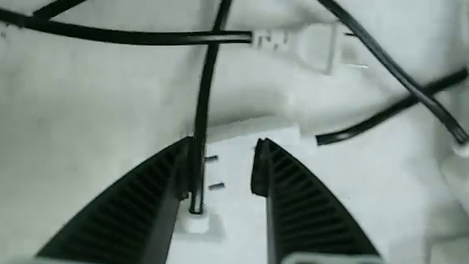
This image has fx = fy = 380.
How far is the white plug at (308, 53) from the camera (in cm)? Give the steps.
Actual span ≈ 1.9 cm
Endpoints: (305, 26), (310, 68)
Span in pixels = sqrt((310 - 305)^2 + (68 - 26)^2) = 42 px
Distance = focal length * actual span / span in pixels = 380 * 1.9 / 42 = 17.2 cm
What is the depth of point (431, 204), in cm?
20.1
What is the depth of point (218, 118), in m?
0.181
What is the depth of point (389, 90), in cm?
18.9
